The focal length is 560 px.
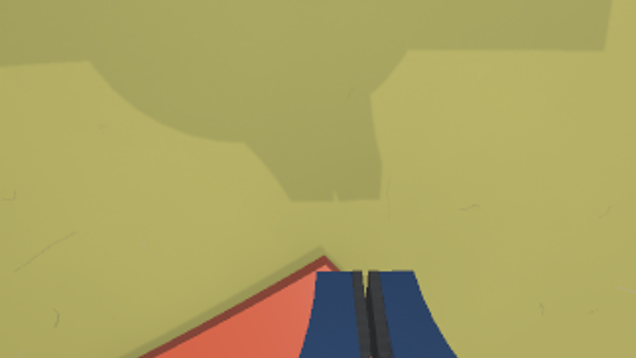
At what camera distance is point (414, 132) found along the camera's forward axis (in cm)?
10.5

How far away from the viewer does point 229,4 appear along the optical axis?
0.299 feet

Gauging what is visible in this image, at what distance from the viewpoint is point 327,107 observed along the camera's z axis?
0.10 metres

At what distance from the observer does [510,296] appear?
12.9cm

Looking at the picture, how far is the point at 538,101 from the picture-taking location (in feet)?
0.34
